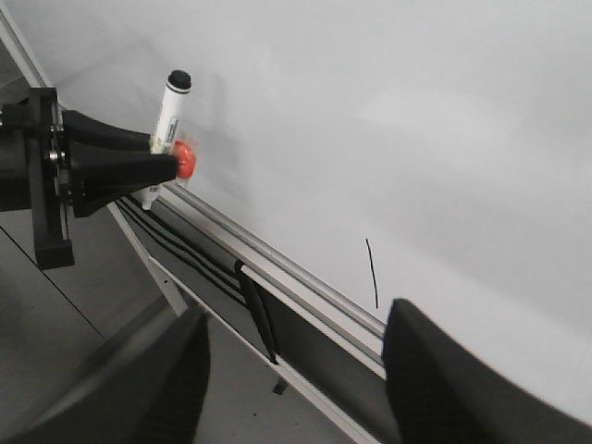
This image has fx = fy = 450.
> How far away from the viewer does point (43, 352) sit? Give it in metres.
1.119 m from the camera.
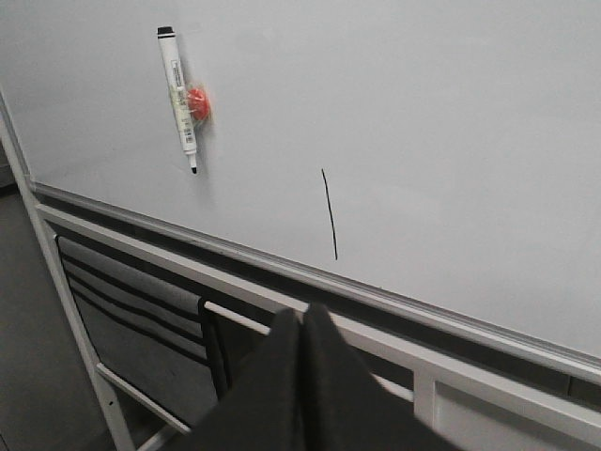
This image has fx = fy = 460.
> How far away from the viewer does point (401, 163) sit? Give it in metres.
0.337 m from the camera.
